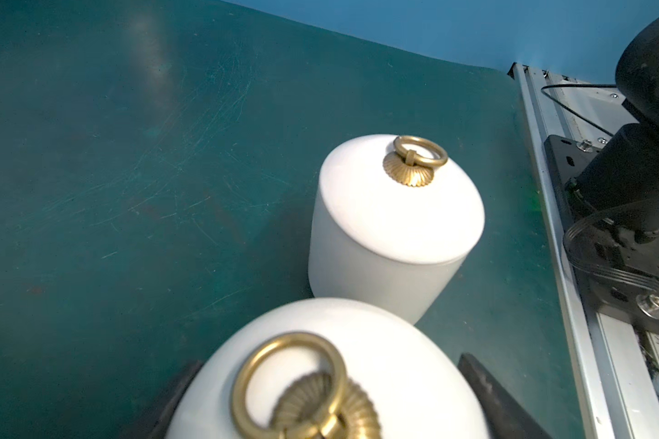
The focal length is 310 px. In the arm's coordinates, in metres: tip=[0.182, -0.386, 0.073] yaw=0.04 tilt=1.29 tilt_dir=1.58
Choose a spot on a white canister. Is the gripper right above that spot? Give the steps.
White canister: at (323, 365)
Spot straight below the gripper: (311, 419)
Error right in the picture: about -0.005 m, ignoring height (the point only appears right of the landing spot because of the viewpoint)
Error up in the picture: about -0.010 m, ignoring height (the point only appears above the landing spot because of the viewpoint)
Picture right, in the arm's axes = (cos(yaw), sin(yaw)) = (cos(0.04), sin(0.04)) = (0.999, 0.040)
Picture up, in the arm's axes = (-sin(yaw), cos(yaw)) = (-0.040, 0.999)
Move = error right * picture right + error up * picture up = -0.005 * (0.999, 0.040) + (-0.010) * (-0.040, 0.999) = (-0.005, -0.010) m
Target = tip + move = (0.182, -0.386) + (-0.005, -0.010) = (0.177, -0.396) m
Distance to move = sqrt((-0.005)^2 + (-0.010)^2) = 0.011 m
Lined up (within 0.02 m)? 0.011 < 0.02, so yes
